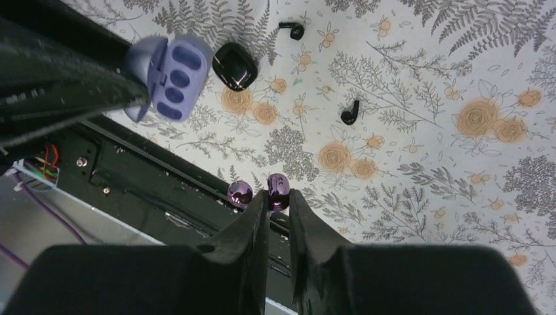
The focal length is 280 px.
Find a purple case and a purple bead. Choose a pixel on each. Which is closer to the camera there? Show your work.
Purple case: pixel (180, 60), depth ≈ 17.5 cm
Purple bead: pixel (240, 190), depth ≈ 13.8 cm
Compare the depths: 13.8 < 17.5
Closer to the camera: purple bead
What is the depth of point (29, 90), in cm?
13.5
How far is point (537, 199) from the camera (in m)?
0.353
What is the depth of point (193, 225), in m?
0.435
